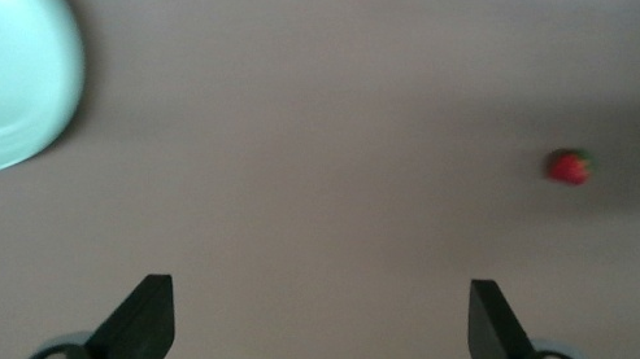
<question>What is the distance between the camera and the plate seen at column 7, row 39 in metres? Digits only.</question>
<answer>0.399</answer>
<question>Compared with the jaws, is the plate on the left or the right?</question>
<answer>left</answer>
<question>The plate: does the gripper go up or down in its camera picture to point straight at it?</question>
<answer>up</answer>
